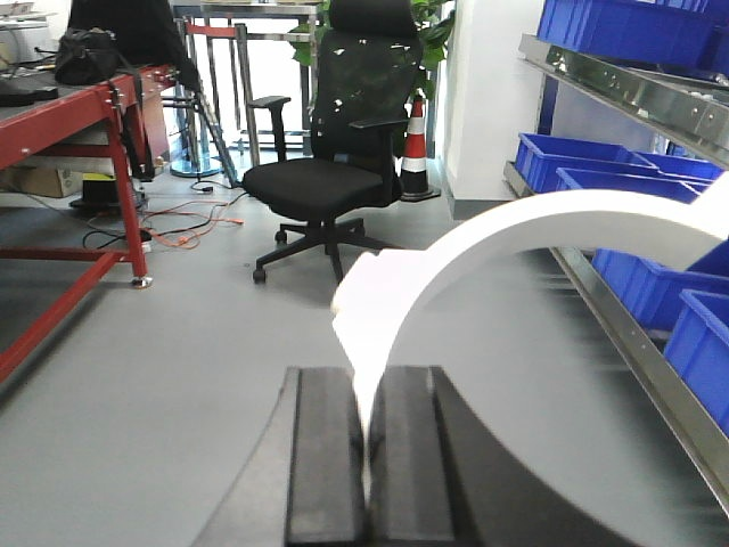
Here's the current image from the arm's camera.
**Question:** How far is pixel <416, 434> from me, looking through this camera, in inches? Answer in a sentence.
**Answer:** The distance from the camera to pixel <416, 434> is 3.5 in.

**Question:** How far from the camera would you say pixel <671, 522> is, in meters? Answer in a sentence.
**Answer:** Pixel <671, 522> appears at a camera distance of 1.325 m.

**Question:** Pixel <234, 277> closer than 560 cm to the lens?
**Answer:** Yep.

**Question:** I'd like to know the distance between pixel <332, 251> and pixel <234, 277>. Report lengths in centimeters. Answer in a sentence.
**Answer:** The straight-line distance between pixel <332, 251> and pixel <234, 277> is 43.1 cm.

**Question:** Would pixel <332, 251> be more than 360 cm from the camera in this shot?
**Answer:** Nope.

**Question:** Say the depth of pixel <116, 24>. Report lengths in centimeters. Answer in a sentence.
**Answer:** Measured from the camera, pixel <116, 24> is 232.7 cm away.

